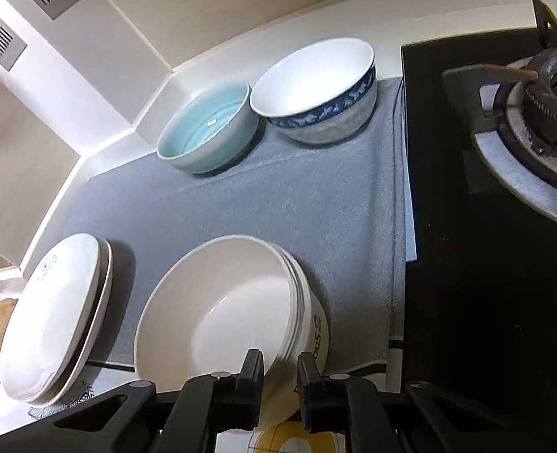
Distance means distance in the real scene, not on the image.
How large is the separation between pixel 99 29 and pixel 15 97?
176 millimetres

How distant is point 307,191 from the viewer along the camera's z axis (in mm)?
301

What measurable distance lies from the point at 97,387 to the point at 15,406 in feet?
0.510

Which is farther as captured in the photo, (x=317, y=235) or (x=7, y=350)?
(x=7, y=350)

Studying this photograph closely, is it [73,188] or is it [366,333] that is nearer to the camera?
[366,333]

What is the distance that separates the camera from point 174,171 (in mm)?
439

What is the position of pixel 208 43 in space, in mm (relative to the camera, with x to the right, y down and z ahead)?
(-108, -289, 520)

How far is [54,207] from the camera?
0.508m

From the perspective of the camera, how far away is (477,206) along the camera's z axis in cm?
21.4

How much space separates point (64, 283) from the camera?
399mm

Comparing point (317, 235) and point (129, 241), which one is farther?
point (129, 241)

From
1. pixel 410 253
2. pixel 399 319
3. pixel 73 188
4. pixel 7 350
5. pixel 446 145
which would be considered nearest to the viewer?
pixel 399 319

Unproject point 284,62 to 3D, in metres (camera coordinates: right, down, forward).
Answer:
(0.005, -0.165, 0.343)

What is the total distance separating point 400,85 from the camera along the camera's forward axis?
32.1 cm

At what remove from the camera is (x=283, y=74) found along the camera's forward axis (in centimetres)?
34.0

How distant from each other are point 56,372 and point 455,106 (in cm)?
39.1

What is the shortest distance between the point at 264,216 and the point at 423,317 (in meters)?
0.161

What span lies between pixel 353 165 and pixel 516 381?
202 millimetres

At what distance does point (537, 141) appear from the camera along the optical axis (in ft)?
0.674

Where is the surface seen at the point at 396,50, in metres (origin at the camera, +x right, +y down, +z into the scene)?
(0.134, -0.207, 0.377)

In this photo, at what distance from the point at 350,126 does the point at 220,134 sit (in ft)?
0.393

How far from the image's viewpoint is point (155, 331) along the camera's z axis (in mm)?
195

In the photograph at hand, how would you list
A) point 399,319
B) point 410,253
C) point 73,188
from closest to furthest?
point 399,319, point 410,253, point 73,188
